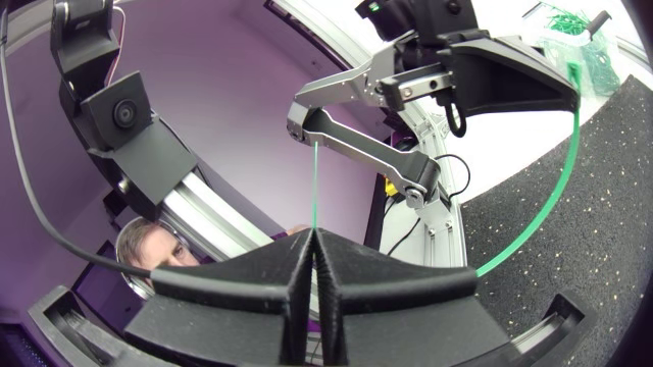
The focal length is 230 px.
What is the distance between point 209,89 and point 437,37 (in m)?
1.779

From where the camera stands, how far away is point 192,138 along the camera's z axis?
1.349 m

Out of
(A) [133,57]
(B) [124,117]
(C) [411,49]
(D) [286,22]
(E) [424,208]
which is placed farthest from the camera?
(D) [286,22]

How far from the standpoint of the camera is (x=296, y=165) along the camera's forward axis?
1761mm

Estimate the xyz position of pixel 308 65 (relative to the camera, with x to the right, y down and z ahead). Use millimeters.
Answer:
(-103, -1290, 2613)

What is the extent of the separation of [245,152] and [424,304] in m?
1.597

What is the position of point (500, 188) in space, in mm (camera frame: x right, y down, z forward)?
(360, 32, 351)

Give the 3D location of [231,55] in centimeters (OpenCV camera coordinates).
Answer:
(-79.4, -107.5, 184.7)

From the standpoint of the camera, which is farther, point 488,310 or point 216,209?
point 488,310

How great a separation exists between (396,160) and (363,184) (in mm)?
1716

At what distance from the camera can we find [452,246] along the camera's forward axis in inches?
13.72

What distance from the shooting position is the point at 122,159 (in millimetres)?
98

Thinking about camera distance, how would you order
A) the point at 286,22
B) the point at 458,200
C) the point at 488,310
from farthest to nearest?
the point at 286,22 → the point at 458,200 → the point at 488,310

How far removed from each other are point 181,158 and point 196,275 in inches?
4.46

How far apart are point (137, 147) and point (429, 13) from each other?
0.218 m

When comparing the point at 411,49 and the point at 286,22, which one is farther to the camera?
the point at 286,22

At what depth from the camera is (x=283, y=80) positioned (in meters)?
2.128

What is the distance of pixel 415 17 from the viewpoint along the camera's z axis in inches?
5.65

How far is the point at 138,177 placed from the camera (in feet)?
0.339

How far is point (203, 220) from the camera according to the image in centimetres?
12.8

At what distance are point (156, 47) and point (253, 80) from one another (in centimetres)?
96.0

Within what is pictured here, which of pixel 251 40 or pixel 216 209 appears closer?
pixel 216 209

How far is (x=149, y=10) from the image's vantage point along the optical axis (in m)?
1.475
